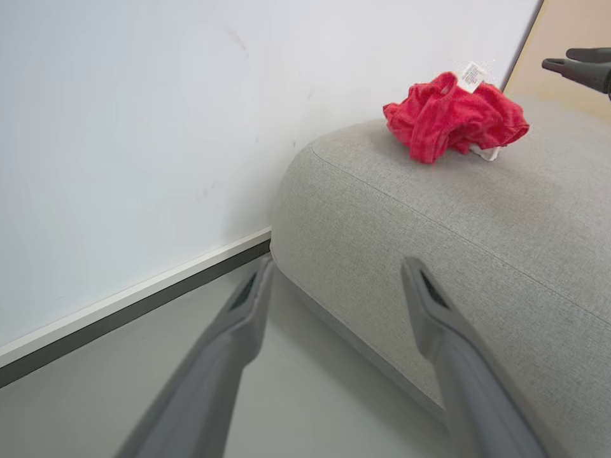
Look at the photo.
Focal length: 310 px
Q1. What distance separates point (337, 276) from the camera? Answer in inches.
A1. Around 17.7 in.

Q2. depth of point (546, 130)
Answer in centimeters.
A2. Around 57.2 cm.

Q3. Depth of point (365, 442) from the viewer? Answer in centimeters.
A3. Around 44.6 cm.

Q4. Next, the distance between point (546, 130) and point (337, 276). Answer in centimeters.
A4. Around 51.6 cm.

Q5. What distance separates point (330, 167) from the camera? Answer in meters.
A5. Around 0.440 m.

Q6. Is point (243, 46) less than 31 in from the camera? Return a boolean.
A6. True

